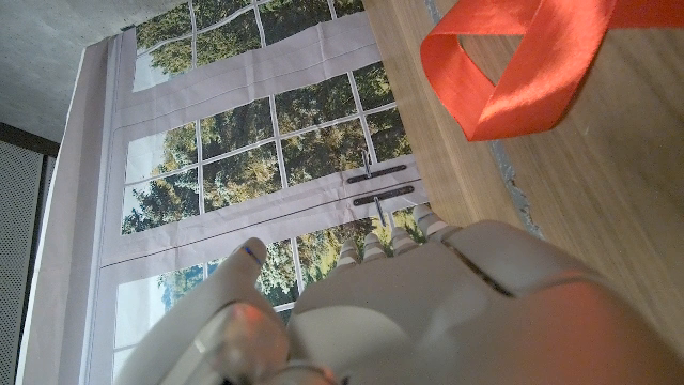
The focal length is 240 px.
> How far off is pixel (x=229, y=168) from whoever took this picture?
Approx. 55.0 cm
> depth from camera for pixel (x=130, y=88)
Approx. 68.1 cm
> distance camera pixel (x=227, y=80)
Approx. 62.3 cm
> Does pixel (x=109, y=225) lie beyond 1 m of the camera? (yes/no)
No
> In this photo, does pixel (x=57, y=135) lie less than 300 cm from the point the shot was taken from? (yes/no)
Yes
